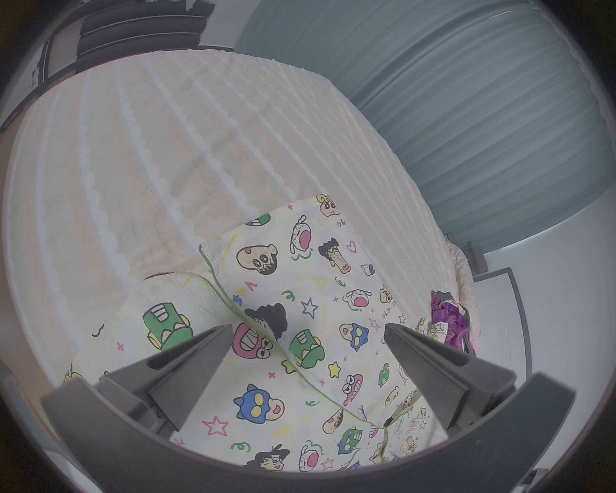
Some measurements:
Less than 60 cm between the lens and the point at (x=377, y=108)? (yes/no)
No
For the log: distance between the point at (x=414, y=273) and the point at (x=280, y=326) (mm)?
452
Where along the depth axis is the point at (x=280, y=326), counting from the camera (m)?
0.179
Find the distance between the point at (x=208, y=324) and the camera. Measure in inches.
5.3
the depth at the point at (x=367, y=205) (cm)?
40.3
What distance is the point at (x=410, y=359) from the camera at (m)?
0.062
